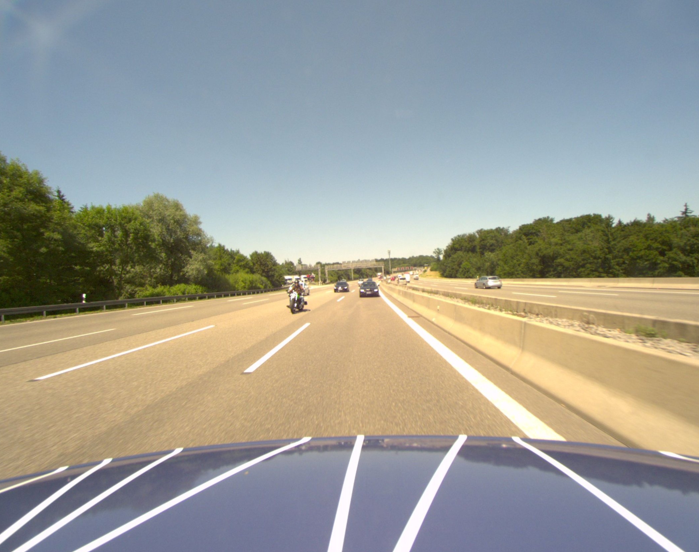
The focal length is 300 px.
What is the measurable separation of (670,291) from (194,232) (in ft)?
172

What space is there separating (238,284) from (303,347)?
176 feet

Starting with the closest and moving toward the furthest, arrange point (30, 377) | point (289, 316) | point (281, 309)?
point (30, 377), point (289, 316), point (281, 309)

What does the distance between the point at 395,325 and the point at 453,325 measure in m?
2.72

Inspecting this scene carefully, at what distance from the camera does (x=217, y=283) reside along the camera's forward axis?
49.3 meters

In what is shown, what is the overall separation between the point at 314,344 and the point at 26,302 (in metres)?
26.2

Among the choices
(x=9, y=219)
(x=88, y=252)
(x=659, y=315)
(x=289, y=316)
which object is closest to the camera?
(x=659, y=315)

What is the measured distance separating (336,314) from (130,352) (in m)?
8.45

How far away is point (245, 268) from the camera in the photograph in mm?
76679

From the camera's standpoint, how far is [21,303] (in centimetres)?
2192

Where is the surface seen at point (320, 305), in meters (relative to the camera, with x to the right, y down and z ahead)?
(-1.90, 1.99, 20.22)

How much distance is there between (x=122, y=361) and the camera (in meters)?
6.91

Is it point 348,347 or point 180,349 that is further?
point 180,349

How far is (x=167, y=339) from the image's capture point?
31.5 ft

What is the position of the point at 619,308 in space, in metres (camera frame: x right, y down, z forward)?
(11.30, 1.38, 12.19)

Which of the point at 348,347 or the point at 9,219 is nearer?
the point at 348,347

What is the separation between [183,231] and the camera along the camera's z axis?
45.8 m

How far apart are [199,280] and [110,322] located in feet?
109

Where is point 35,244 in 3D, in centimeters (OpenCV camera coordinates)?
(-2248, -220, 2274)

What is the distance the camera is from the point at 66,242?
82.7 ft

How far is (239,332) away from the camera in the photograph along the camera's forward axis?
1040 cm

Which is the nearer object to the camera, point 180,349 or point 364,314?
point 180,349

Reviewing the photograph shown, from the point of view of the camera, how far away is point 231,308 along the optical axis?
2050 centimetres
